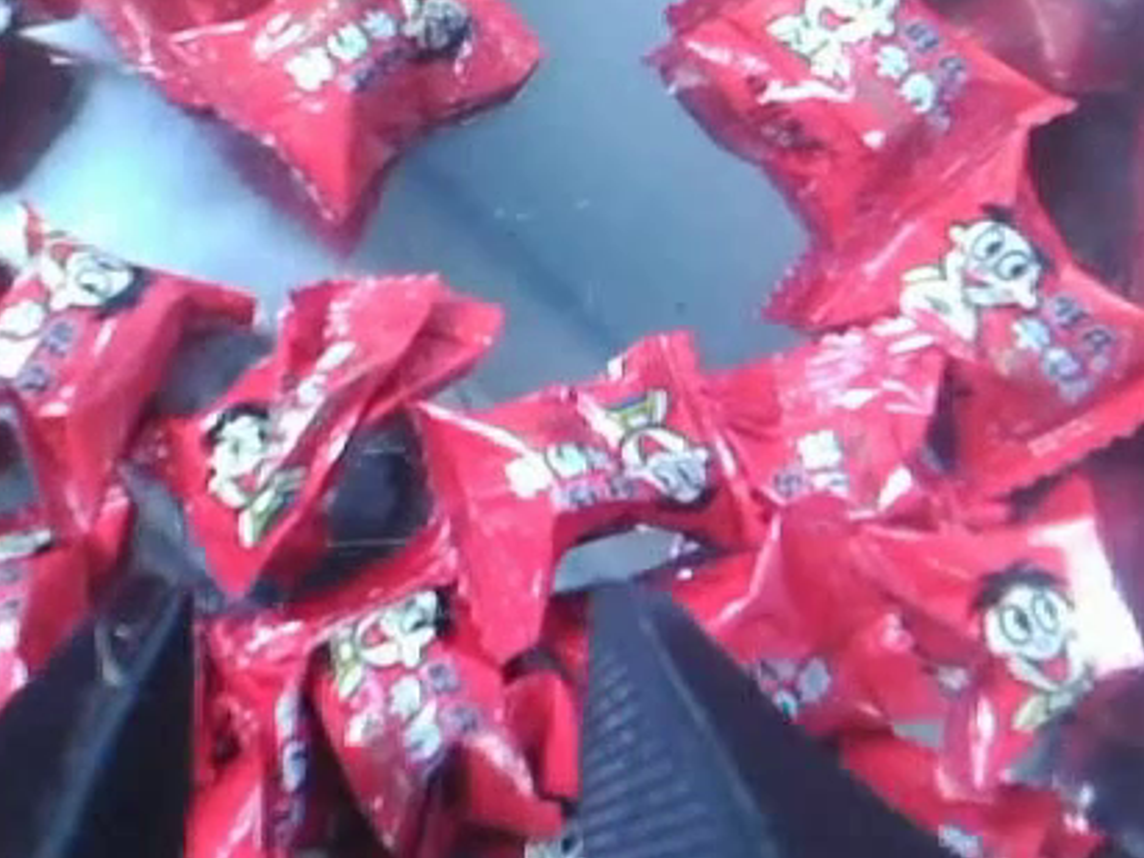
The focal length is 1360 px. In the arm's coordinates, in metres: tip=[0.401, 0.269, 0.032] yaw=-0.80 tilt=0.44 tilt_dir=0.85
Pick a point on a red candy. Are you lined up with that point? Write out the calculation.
Red candy: pixel (390, 43)
Where the gripper would land: (401, 632)
Offset right in the picture ≈ -0.002 m
Offset up in the picture ≈ 0.066 m
Picture right, in the arm's axes = (cos(yaw), sin(yaw)) = (cos(-0.80), sin(-0.80)) = (0.697, -0.717)
Picture up, in the arm's axes = (-sin(yaw), cos(yaw)) = (0.717, 0.697)
Move = offset right × picture right + offset up × picture up = -0.002 × (0.697, -0.717) + 0.066 × (0.717, 0.697) = (0.046, 0.047) m
Target = tip + move = (0.401, 0.269) + (0.046, 0.047) = (0.447, 0.316) m
Distance to move = √(0.046² + 0.047²) = 0.066 m
Lined up (within 0.02 m)? 0.066 ≥ 0.02, so no
